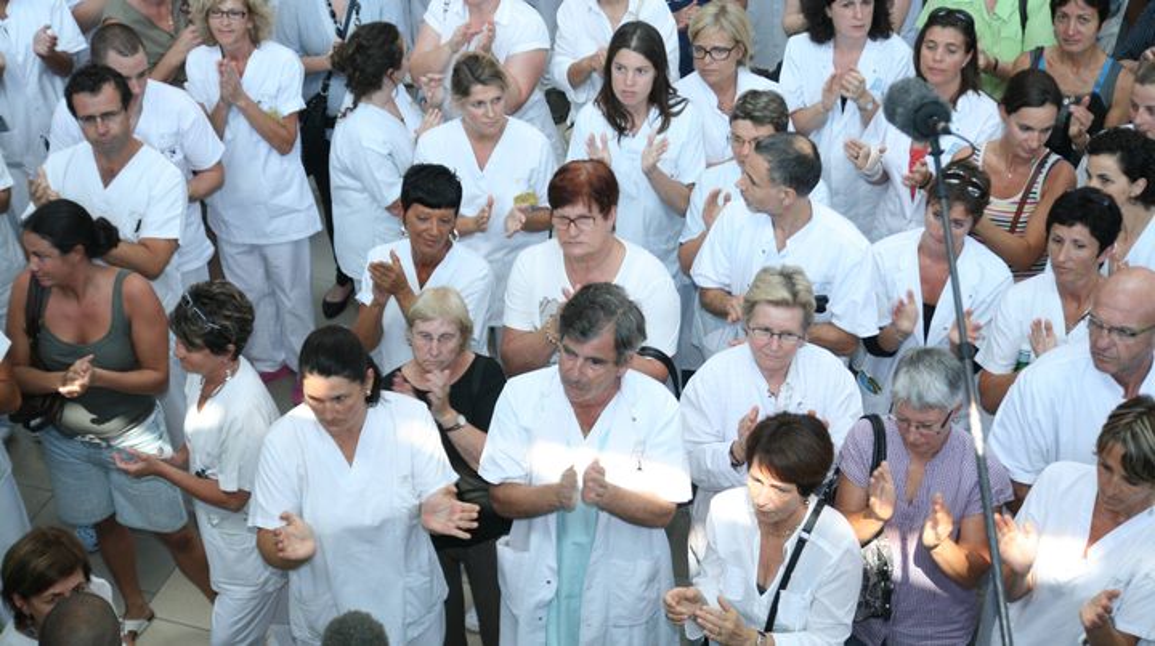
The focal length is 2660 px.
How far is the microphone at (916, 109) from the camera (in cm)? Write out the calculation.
Edge pixels: (882, 109), (951, 109)
True size parallel to the image plane: about 16.0 cm
Size in pixels = 951 - 882 = 69 px
Distance from the camera = focal length * true size / size in pixels = 2660 * 16.0 / 69 = 616.8 cm
